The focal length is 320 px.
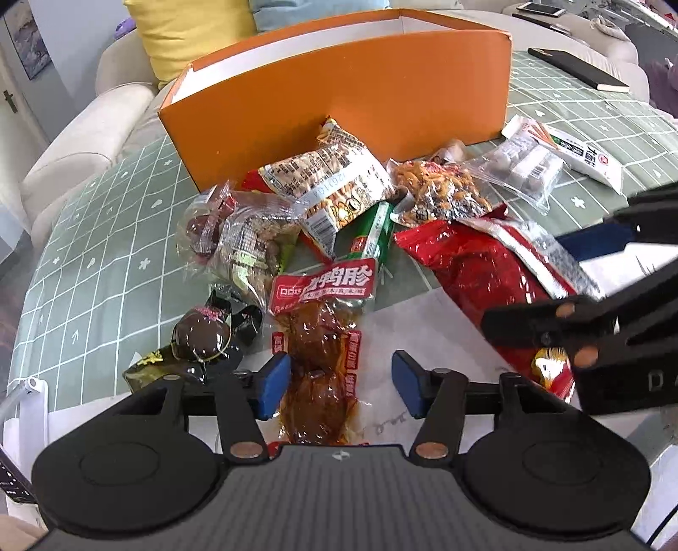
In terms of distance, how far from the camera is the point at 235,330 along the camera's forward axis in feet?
0.56

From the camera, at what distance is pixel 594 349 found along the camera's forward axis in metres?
0.06

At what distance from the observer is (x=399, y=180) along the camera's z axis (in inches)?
8.36

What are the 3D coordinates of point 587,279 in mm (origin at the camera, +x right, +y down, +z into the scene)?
(126, -2, 126)

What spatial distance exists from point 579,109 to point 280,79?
415mm

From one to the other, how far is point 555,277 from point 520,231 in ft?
0.10

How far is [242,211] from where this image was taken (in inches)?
7.58

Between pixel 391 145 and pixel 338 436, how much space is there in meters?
0.22

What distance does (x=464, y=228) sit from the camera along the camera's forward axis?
15.3 cm

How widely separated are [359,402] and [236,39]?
3.554ft

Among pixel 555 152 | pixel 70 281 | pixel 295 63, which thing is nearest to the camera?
pixel 295 63

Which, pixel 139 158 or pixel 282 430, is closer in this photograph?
pixel 282 430

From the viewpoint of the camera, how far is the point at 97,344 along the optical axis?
0.686 ft

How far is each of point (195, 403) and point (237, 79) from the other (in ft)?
0.62

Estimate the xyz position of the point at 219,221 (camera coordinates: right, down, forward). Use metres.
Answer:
(-0.081, -0.041, 0.199)

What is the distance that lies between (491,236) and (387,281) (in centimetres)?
7.4

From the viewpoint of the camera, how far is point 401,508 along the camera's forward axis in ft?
0.14

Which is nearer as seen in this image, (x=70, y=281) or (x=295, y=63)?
(x=295, y=63)

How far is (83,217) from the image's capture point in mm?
348

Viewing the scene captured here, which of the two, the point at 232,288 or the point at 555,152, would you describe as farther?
the point at 555,152

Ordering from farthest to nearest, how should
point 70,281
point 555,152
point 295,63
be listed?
point 70,281, point 555,152, point 295,63

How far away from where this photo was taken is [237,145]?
20.4 centimetres

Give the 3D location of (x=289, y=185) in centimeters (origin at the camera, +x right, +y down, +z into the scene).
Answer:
(-3.1, -6.0, 18.5)
